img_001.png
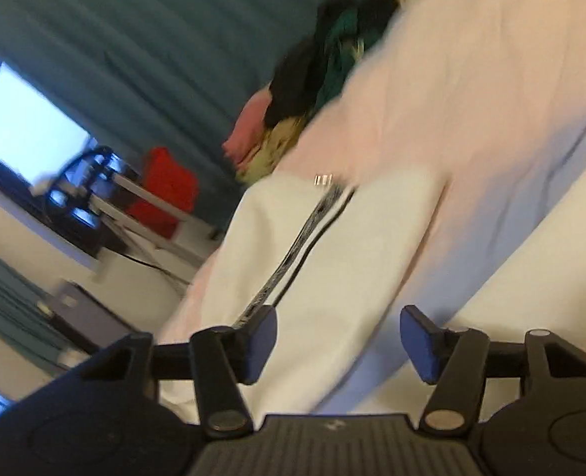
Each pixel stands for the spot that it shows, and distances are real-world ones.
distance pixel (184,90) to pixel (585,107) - 1.42m
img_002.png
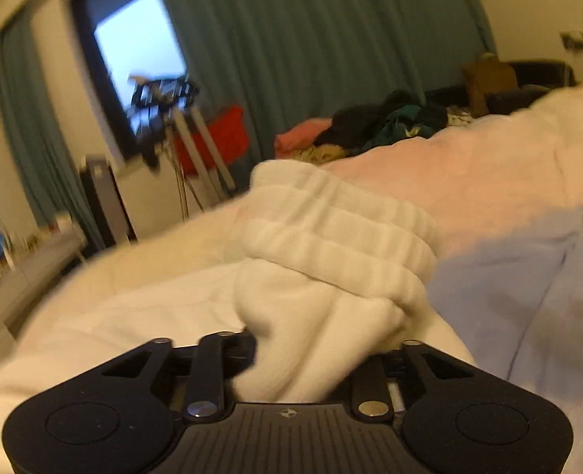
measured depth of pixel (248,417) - 0.06m
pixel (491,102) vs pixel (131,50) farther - Pixel (131,50)
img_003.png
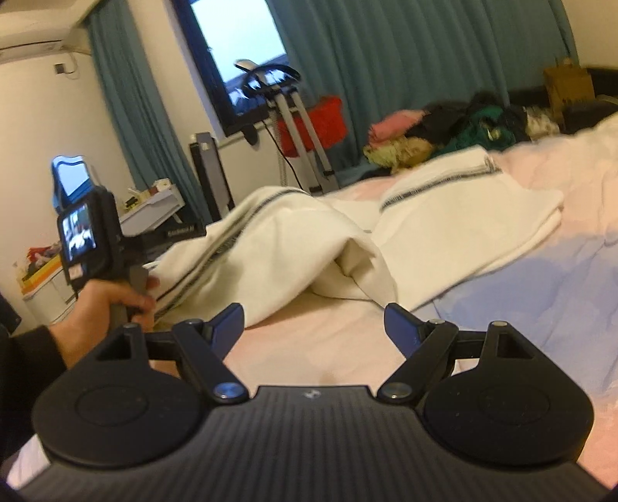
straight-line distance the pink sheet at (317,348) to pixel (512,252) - 0.23m
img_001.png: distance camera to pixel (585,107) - 0.13m
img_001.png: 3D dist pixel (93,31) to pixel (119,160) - 0.56m
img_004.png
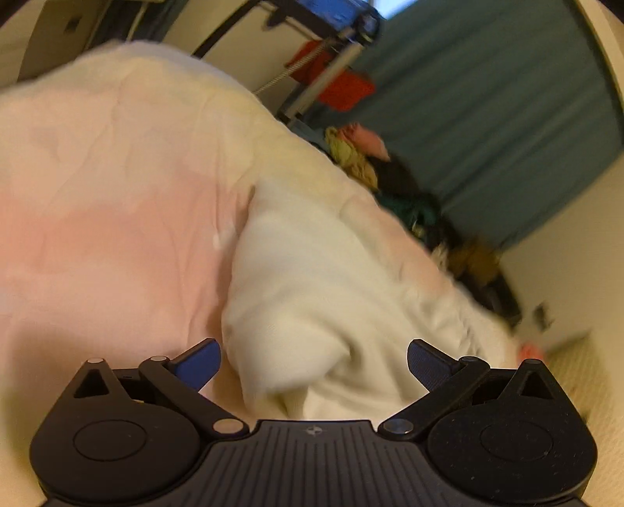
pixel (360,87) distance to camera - 1.01m
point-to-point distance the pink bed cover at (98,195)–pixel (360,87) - 1.13m
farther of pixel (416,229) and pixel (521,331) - Pixel (521,331)
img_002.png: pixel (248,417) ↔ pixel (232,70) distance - 1.54m
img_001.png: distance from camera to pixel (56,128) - 1.53m
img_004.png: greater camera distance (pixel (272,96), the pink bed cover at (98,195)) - Pixel (272,96)
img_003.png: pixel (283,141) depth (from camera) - 1.14m
